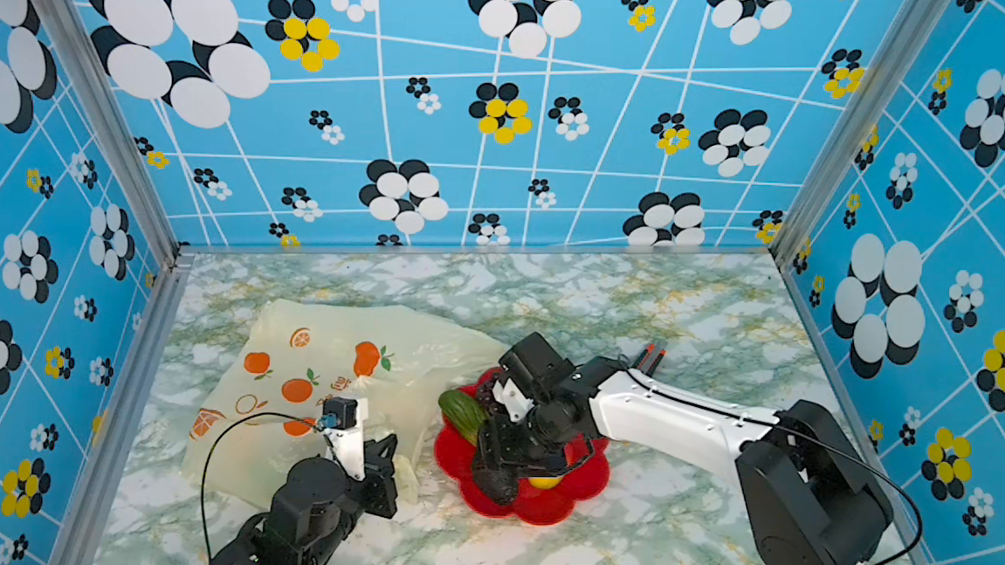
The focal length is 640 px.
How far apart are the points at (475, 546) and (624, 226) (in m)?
0.67
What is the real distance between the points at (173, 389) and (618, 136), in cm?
84.9
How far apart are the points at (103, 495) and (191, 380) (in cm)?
21.0
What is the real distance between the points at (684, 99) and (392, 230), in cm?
56.1
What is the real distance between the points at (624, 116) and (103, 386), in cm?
96.9
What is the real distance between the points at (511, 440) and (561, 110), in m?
0.55
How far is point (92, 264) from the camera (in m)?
1.03
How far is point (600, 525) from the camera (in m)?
0.90
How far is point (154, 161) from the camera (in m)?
1.12
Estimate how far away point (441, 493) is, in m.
0.93
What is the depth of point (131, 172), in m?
1.10
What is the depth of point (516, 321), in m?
1.13
